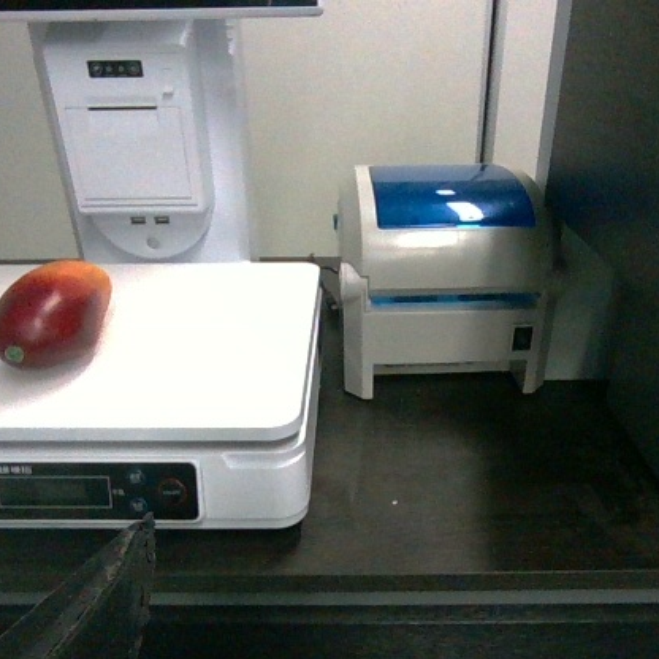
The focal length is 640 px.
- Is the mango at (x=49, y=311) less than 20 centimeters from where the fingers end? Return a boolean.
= False
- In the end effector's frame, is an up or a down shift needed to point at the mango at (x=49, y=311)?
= Down
